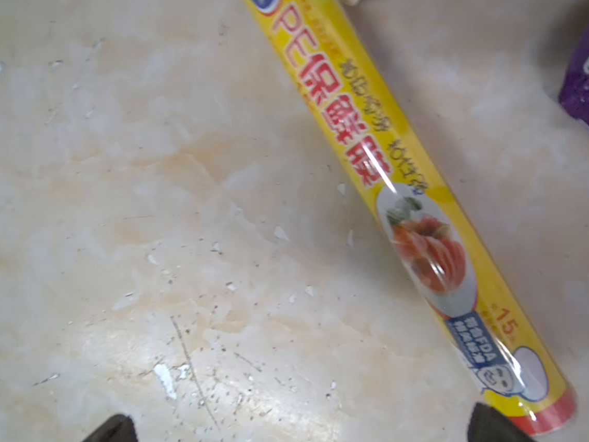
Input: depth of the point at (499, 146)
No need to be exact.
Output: About 203 mm.
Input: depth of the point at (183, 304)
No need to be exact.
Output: About 207 mm.
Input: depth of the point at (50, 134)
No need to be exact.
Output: About 214 mm.
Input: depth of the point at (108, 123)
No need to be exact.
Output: About 212 mm.
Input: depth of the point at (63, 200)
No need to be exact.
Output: About 212 mm.
